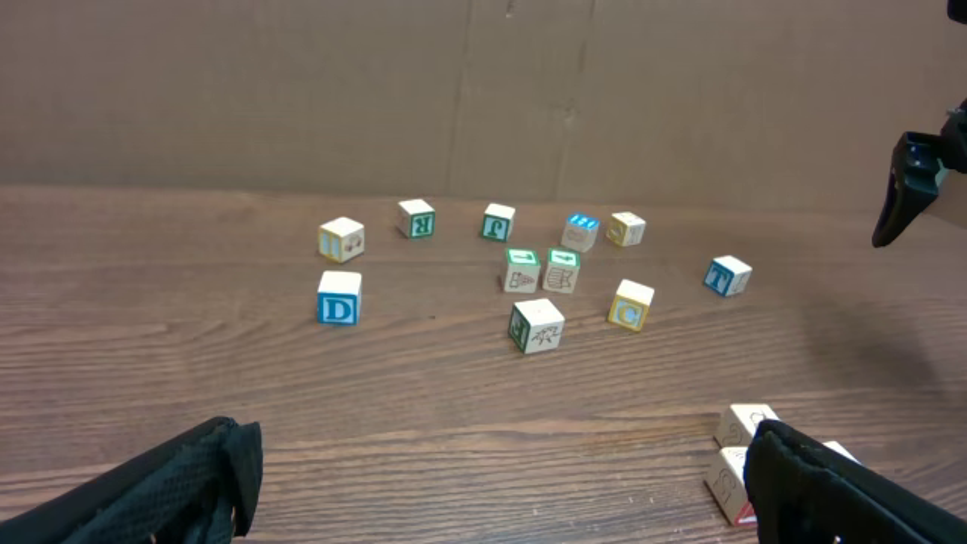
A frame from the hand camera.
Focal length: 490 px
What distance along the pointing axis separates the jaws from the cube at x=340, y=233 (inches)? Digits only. 13.6
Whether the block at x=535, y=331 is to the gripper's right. Yes
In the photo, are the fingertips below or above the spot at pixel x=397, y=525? Above
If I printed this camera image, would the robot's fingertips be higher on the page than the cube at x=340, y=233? No
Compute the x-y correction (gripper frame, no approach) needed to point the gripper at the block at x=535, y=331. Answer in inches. 1.5 to the right and 5.2 down
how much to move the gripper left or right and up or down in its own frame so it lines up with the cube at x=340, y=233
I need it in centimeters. 13.1 to the left and 9.2 down
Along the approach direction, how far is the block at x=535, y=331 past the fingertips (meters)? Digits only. 0.246
